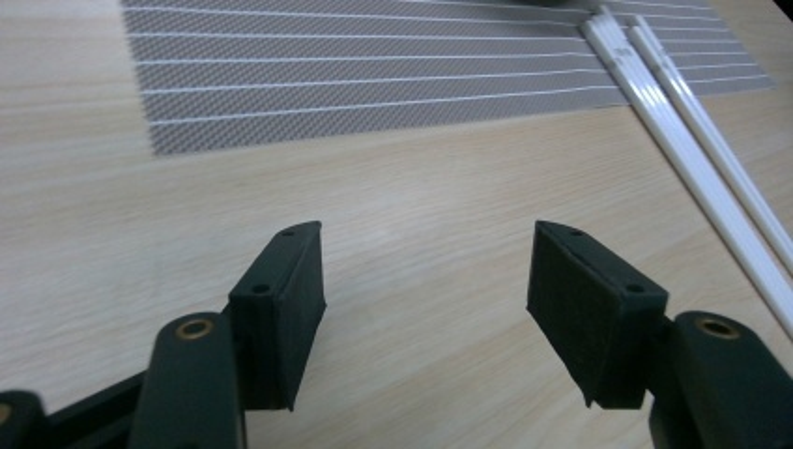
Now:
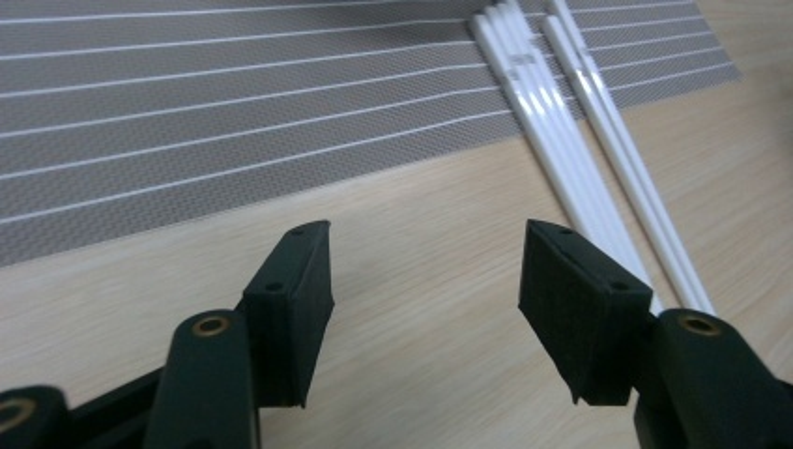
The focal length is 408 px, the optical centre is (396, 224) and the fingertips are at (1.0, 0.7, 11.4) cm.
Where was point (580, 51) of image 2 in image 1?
[660, 51]
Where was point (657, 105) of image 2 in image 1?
[719, 98]
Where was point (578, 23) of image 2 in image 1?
[654, 33]
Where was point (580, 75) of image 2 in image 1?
[663, 68]
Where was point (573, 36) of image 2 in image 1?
[653, 41]
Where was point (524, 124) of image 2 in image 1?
[631, 98]
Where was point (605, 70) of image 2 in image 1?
[678, 69]
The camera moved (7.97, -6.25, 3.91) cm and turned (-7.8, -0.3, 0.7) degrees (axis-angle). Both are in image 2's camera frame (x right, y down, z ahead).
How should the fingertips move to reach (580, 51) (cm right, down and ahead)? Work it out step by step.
In image 1: (660, 51)
Lens distortion: small
With the camera's turn undone = (660, 51) rotated by (7.8, 0.3, -0.7) degrees = (680, -23)
Parallax in x = 680 - 580 = 100 px
Pixels from centre = 680 - 396 = 284 px
Depth = (focal length * move right - pixels from centre * move ahead) / parallax = (408 * 7.97 - 284 * 3.91) / 100 = (3251.76 - 1110.44) / 100 = 2141.32 / 100 = 21.4 cm
Right of the camera: about 9.8 cm
Down from the camera: about -9.2 cm
From the fingertips = (right, down, depth) - fingertips = (9.8, -9.2, 21.4) - (1.0, 0.7, 11.4) = (8.8, -9.9, 10.0) cm
Would closing now pinch that exact spot? no
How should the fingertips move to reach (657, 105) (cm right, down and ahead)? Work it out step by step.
In image 1: (719, 98)
Lens distortion: small
With the camera's turn undone = (719, 98) rotated by (7.8, 0.3, -0.7) degrees = (738, 29)
Parallax in x = 738 - 657 = 81 px
Pixels from centre = 738 - 396 = 342 px
Depth = (focal length * move right - pixels from centre * move ahead) / parallax = (408 * 7.97 - 342 * 3.91) / 81 = (3251.76 - 1337.22) / 81 = 1914.54 / 81 = 23.6 cm
Right of the camera: about 15.3 cm
Down from the camera: about -7.0 cm
From the fingertips = (right, down, depth) - fingertips = (15.3, -7.0, 23.6) - (1.0, 0.7, 11.4) = (14.3, -7.7, 12.2) cm
Would closing now pinch that exact spot? no
